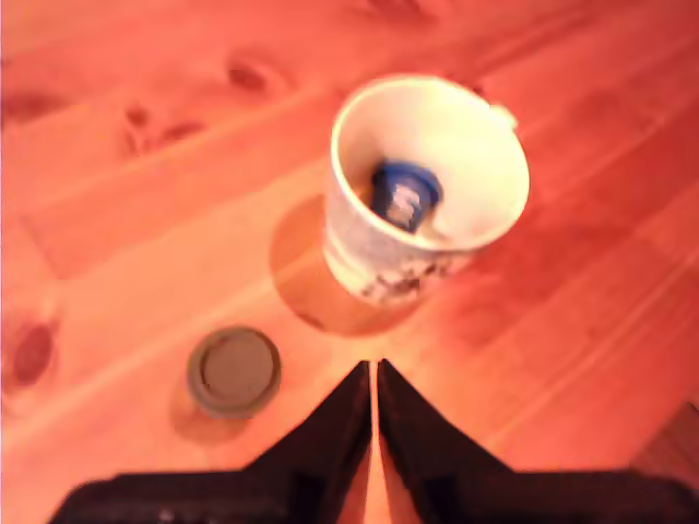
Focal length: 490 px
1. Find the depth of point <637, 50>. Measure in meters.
Roughly 0.382 meters from the viewpoint.
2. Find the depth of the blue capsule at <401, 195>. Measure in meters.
Roughly 0.244 meters from the viewpoint.
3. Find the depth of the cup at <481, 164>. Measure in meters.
Roughly 0.227 meters from the viewpoint.
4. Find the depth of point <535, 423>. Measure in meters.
Roughly 0.247 meters from the viewpoint.
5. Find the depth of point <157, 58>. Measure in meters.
Roughly 0.293 meters from the viewpoint.
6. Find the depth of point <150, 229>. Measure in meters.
Roughly 0.250 meters from the viewpoint.
